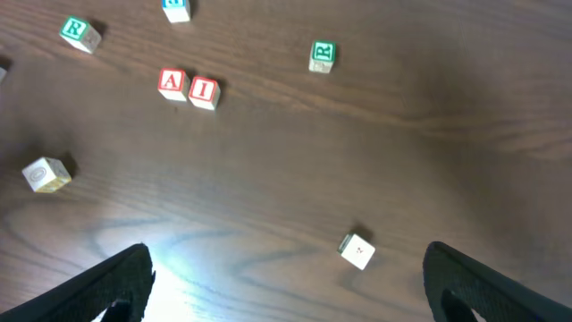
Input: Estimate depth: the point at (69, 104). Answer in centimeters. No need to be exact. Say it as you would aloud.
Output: thirty-nine centimetres
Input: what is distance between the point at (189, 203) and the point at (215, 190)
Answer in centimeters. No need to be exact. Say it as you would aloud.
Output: four centimetres
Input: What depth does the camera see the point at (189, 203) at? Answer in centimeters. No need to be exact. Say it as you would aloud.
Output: thirty-seven centimetres
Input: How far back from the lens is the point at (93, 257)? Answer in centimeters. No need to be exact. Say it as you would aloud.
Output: thirty-six centimetres
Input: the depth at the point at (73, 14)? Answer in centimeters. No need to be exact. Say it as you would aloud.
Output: forty-one centimetres
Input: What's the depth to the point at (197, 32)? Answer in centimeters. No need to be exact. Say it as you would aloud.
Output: forty-two centimetres
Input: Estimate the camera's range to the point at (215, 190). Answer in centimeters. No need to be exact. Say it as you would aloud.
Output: thirty-eight centimetres
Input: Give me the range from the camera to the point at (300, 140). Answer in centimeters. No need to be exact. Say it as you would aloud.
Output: thirty-nine centimetres
